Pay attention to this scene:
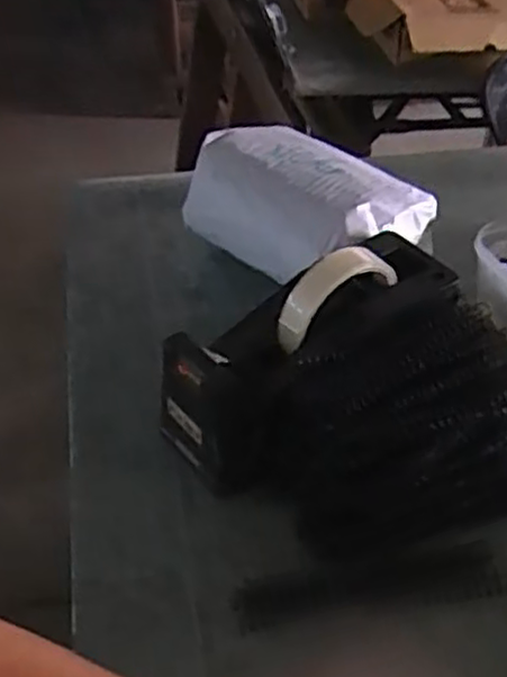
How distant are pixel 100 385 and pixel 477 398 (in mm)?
283

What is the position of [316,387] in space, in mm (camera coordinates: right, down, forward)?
(37, 29, 443)

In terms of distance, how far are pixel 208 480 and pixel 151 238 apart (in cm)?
31.2

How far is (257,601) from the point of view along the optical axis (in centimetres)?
42.6

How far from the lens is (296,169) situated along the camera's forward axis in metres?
0.629

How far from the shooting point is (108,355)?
0.604 meters

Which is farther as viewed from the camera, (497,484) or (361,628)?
(497,484)

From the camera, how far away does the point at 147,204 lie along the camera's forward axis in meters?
0.765

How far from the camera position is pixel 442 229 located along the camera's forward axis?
78.2cm

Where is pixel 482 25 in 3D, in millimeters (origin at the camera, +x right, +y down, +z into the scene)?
(408, -552, 1367)

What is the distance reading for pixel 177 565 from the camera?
44.8cm

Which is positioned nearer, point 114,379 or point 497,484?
point 497,484

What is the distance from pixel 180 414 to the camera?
48.1 centimetres

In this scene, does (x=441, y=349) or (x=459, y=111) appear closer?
(x=441, y=349)

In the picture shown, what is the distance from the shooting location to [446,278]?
511mm

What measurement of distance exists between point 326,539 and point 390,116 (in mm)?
1271

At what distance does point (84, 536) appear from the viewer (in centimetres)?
47.3

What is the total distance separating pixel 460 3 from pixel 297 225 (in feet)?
3.466

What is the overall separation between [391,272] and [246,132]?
0.254 metres

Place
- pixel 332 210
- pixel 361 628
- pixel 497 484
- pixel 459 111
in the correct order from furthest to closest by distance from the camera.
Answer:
pixel 459 111 > pixel 332 210 > pixel 497 484 > pixel 361 628

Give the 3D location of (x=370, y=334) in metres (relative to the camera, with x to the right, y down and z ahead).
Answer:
(0.073, -0.002, 0.474)

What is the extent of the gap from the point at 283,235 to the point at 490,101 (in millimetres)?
927

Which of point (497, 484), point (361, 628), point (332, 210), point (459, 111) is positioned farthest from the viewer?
point (459, 111)
